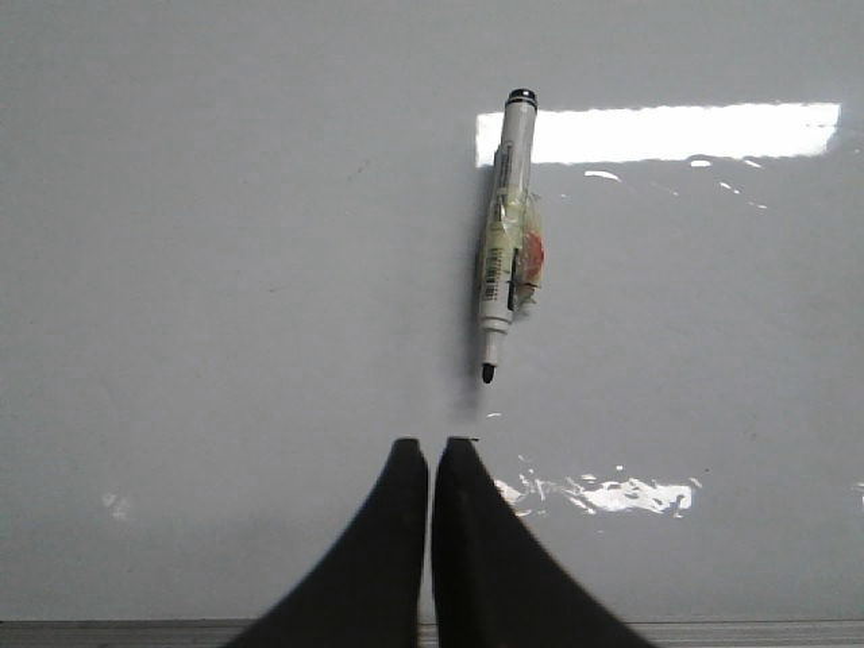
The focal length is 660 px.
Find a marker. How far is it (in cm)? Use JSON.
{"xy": [502, 236], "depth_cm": 28.5}
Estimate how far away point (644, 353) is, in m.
0.295
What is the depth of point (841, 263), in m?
0.312
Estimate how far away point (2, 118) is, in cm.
32.0
